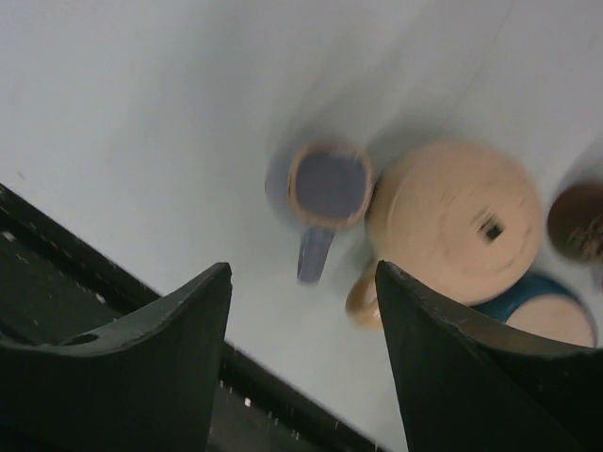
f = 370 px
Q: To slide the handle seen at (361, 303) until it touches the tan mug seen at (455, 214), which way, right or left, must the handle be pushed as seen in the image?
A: right
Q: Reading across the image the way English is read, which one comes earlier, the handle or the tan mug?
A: the handle
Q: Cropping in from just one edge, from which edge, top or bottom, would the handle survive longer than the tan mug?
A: top
